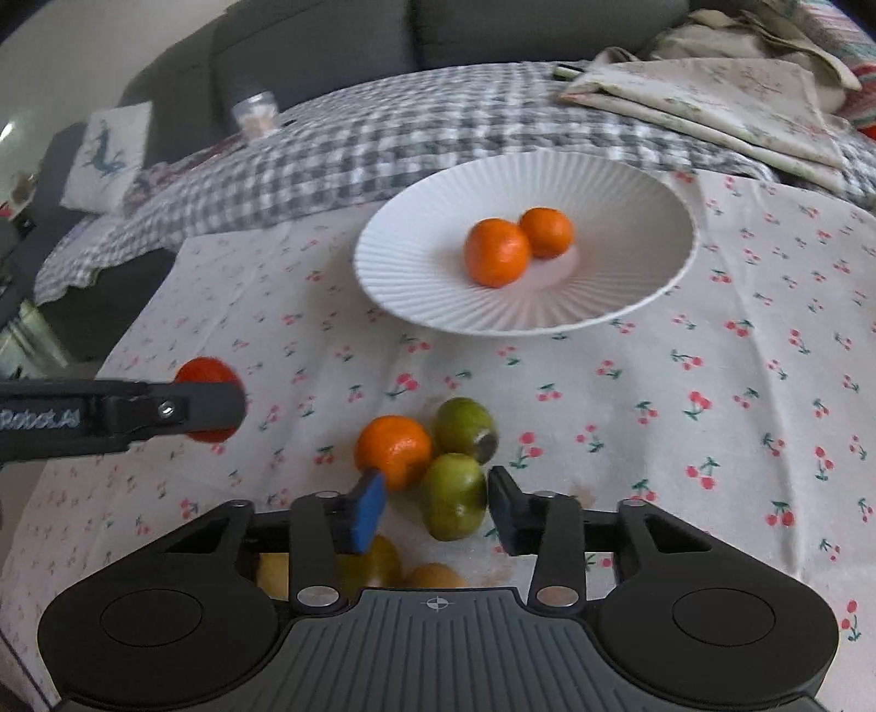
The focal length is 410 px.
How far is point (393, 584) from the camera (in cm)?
14.0
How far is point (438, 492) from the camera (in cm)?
14.8
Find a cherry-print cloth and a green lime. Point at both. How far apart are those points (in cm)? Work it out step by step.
Cherry-print cloth: pixel (725, 404), depth ≈ 16.2 cm
Green lime: pixel (464, 424), depth ≈ 17.1 cm
Difference across the image ≈ 12.8 cm
Depth difference = 17.1 - 16.2 = 0.9 cm
Distance = sqrt(difference across the image^2 + depth difference^2) = sqrt(12.8^2 + 0.9^2) = 12.8 cm
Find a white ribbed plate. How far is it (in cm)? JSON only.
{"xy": [634, 228], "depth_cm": 22.8}
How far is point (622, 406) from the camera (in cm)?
17.9
